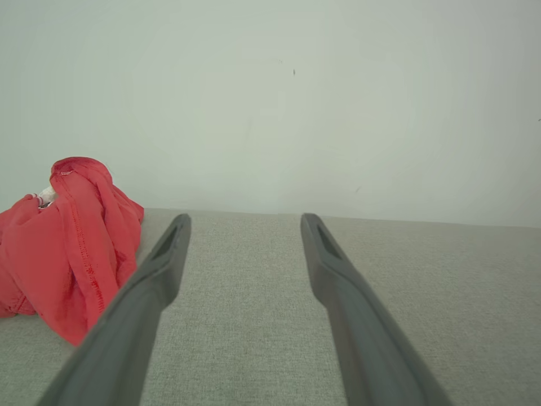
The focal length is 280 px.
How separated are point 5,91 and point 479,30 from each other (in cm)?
97.6

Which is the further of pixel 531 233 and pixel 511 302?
pixel 531 233

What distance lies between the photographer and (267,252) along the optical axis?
14.23 inches

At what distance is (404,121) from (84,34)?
671 millimetres

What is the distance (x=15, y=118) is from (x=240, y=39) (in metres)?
0.512

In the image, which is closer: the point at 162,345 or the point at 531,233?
the point at 162,345

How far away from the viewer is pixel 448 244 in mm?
441

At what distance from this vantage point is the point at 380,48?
0.543 meters

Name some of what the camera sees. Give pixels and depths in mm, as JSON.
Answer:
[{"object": "garment", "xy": [50, 254], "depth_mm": 225}]

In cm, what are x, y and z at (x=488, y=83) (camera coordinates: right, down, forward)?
(45.1, -24.9, 59.1)

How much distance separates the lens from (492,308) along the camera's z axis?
1.032ft

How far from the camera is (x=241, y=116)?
0.565m

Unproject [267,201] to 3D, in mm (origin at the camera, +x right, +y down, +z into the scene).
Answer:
(-8, -4, 644)

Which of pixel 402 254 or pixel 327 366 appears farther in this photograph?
pixel 402 254

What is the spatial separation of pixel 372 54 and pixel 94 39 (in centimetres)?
54.5

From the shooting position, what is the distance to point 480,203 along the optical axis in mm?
697

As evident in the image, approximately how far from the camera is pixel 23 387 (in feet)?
0.606

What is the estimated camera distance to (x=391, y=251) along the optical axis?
397mm
